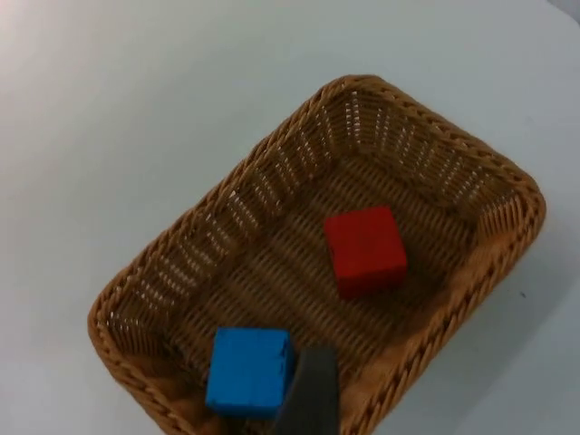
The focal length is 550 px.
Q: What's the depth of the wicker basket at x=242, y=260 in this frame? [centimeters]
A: Approx. 44.0 centimeters.
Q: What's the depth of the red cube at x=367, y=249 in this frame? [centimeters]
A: Approx. 37.8 centimeters.
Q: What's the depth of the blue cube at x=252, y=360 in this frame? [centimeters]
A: Approx. 35.4 centimeters.
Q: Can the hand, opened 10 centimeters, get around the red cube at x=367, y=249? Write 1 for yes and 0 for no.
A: 1
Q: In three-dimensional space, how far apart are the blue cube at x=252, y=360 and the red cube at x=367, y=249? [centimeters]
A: Approx. 10.7 centimeters.
